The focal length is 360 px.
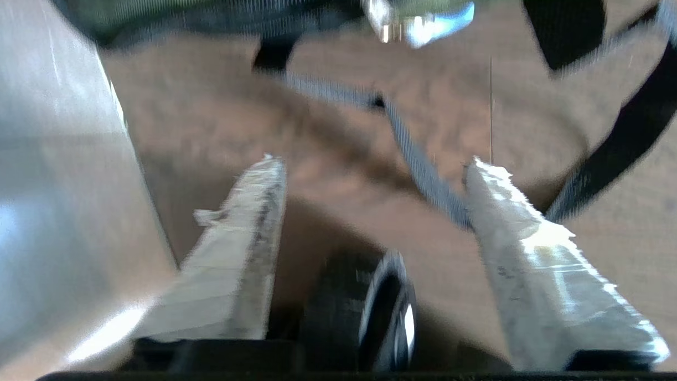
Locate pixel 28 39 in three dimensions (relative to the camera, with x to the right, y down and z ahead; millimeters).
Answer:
(-438, -213, 514)

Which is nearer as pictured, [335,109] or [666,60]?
[666,60]

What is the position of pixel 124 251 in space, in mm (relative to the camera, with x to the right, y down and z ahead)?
(-364, 103, 612)

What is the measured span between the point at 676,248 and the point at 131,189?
62.5cm

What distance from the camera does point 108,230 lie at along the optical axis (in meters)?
0.613

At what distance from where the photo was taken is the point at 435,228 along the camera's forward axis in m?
0.345

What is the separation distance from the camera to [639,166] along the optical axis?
25.3 centimetres

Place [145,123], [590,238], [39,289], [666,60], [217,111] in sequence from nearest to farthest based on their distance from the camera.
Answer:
1. [666,60]
2. [590,238]
3. [217,111]
4. [145,123]
5. [39,289]

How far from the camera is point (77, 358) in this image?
0.903 m

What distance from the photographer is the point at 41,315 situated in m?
0.898

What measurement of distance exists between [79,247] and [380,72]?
68.1cm

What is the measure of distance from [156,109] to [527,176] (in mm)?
425

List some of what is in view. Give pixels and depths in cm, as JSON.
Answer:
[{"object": "loose black strap handle", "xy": [625, 135], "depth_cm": 24.2}]

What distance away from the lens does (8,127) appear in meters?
0.627

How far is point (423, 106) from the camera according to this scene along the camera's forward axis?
30.7 centimetres

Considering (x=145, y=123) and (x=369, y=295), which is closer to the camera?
(x=369, y=295)

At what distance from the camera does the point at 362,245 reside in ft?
1.286

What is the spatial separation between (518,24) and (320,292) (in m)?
0.252
